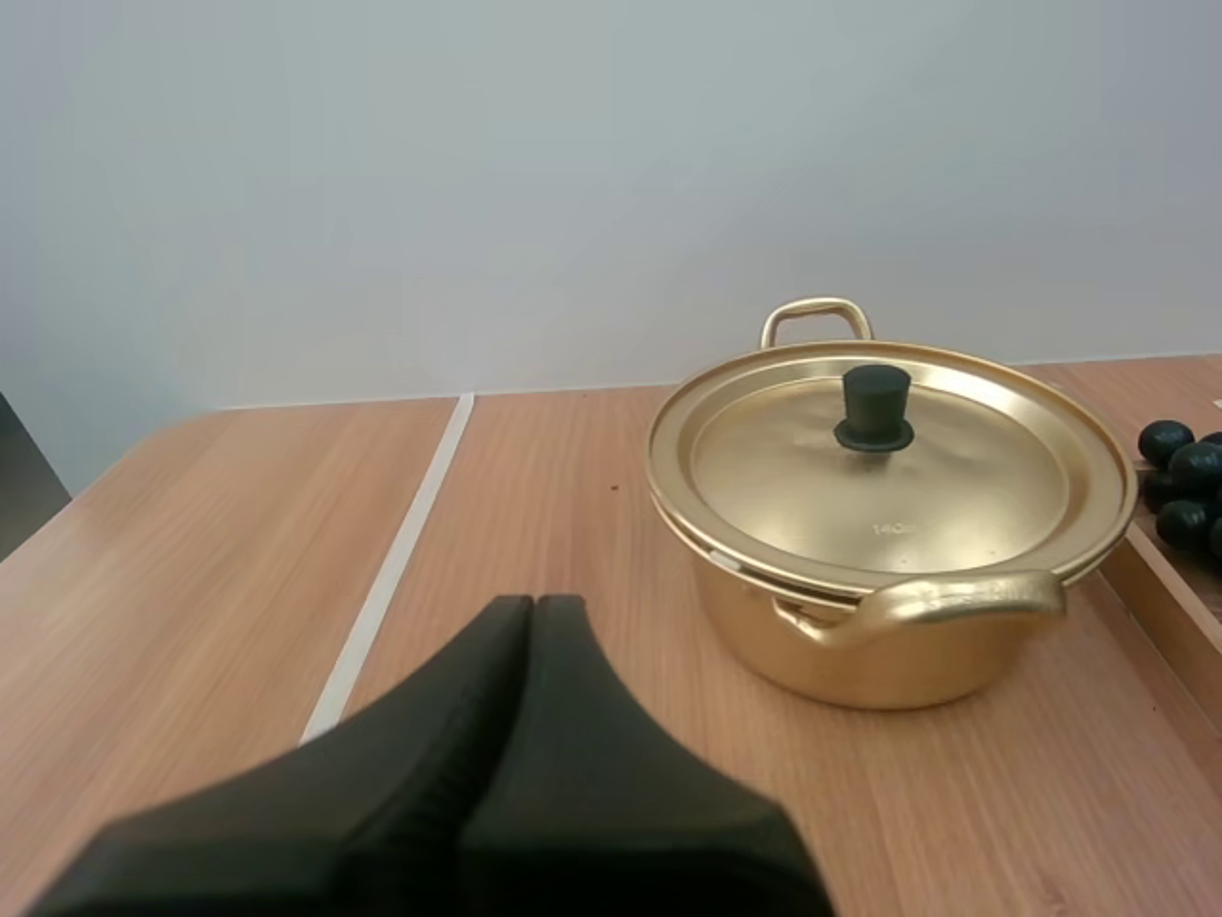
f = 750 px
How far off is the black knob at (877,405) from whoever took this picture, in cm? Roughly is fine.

approximately 26 centimeters

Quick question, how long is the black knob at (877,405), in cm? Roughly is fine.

approximately 3 centimeters

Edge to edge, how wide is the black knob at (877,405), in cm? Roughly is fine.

approximately 2 centimeters

